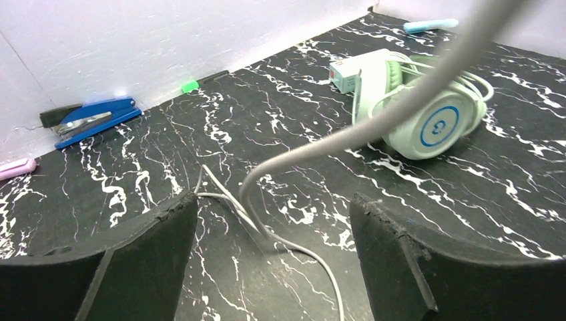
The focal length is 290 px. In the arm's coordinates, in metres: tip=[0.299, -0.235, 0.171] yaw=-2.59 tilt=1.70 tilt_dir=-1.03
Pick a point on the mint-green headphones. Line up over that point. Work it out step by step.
Mint-green headphones: pixel (450, 116)
Spot straight below the gripper: (296, 312)
Error right in the image ≈ 0.187 m
Error up in the image ≈ 0.175 m
Image right, in the arm's axes = (cos(yaw), sin(yaw)) = (cos(-2.59), sin(-2.59)) = (-0.852, -0.524)
Image up, in the arm's axes = (-sin(yaw), cos(yaw)) = (0.524, -0.852)
Move = error right × image right + error up × image up = 0.187 × (-0.852, -0.524) + 0.175 × (0.524, -0.852) = (-0.068, -0.247) m
New position = tip + move = (0.299, -0.235) + (-0.068, -0.247) = (0.231, -0.482) m
Length of the move = √((-0.068)² + (-0.247)²) = 0.256 m
Lined up already (within 0.02 m)? 0.256 ≥ 0.02, so no
